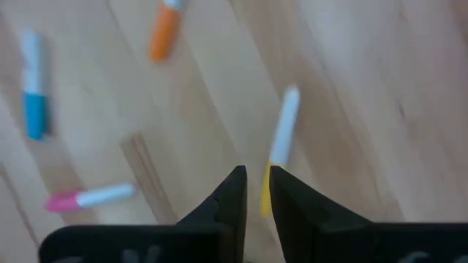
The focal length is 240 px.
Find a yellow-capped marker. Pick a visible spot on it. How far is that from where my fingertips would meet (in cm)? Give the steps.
Where the fingertips would meet: at (257, 173), depth ~ 10.9 cm
Yellow-capped marker: at (280, 145), depth ~ 16.4 cm
Ahead = object depth - fingertip depth = 16.4 - 10.9 = 5.5 cm
Right of the fingertips ~ 2.1 cm
Down from the fingertips ~ -1.0 cm
Distance = sqrt(ahead**2 + right**2 + down**2) = sqrt(5.5**2 + 2.1**2 + (-1.0)**2) = 6.0 cm
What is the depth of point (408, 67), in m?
0.143
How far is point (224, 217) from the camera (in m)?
0.062
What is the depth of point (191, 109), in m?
0.175
